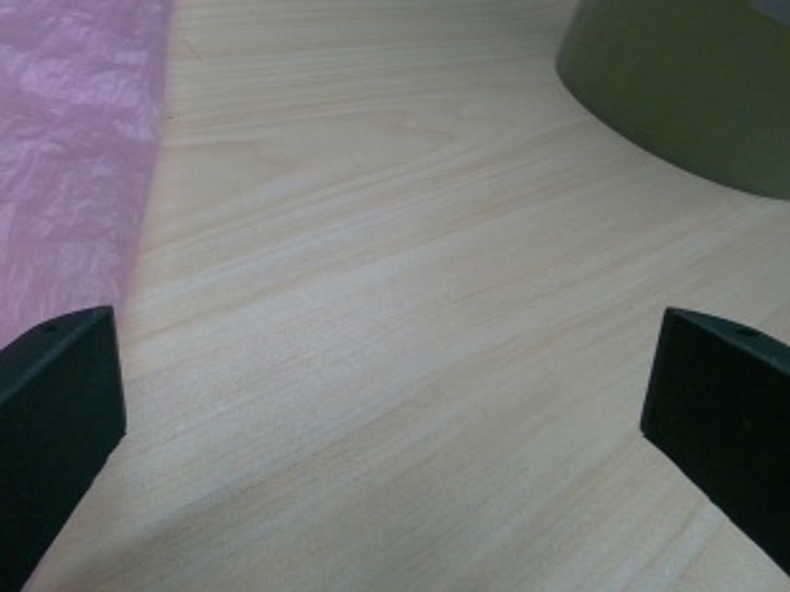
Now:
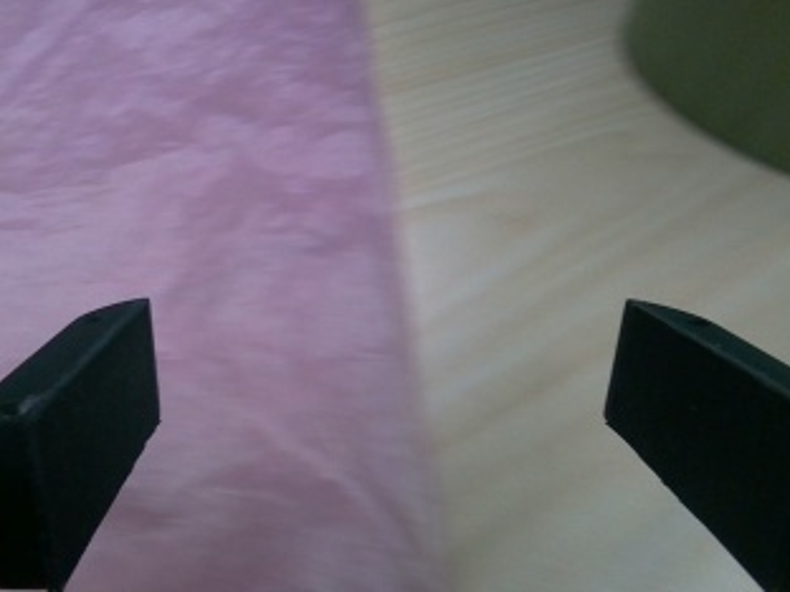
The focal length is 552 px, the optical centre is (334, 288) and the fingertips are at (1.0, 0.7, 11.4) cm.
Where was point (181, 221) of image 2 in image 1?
out of view
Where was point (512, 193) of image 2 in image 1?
[282, 142]
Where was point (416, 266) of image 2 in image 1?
[167, 191]
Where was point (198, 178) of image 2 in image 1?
out of view
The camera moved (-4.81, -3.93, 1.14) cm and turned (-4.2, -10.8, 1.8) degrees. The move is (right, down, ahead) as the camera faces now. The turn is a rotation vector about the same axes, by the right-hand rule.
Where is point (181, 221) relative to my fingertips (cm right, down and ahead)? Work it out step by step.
Same point in image 1: out of view, so can't triangulate
Depth by eye ≈ 17.6 cm
Right of the camera = (x - centre x) · depth / focal length = (181 - 334) · 17.6 / 552 = -4.9 cm
Down from the camera = (y - centre y) · depth / focal length = (221 - 288) · 17.6 / 552 = -2.1 cm
Offset = (right, down, depth) - fingertips = (-4.9, -2.1, 17.6) - (1.0, 0.7, 11.4) = (-5.9, -2.8, 6.2) cm
Between the fingers? no
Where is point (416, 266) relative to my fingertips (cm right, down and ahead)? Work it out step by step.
Same point in image 1: (167, 191)
Lens distortion: small
Without the rotation = (167, 191) rotated by (4.2, 10.8, -1.8) degrees = (271, 157)
Parallax in x = 271 - 416 = -145 px
Pixels from centre = 271 - 334 = -63 px
Depth = (focal length · move right - pixels from centre · move ahead) / parallax = (552 · (-4.81) - (-63) · 1.14) / (-145) = (-2655.12 - (-71.82)) / (-145) = -2583.3 / (-145) = 17.8 cm
Right of the camera = (x - centre x) · depth / focal length = (416 - 334) · 17.8 / 552 = 2.6 cm
Down from the camera = (y - centre y) · depth / focal length = (266 - 288) · 17.8 / 552 = -0.7 cm
Offset = (right, down, depth) - fingertips = (2.6, -0.7, 17.8) - (1.0, 0.7, 11.4) = (1.6, -1.4, 6.4) cm
Between the fingers? no
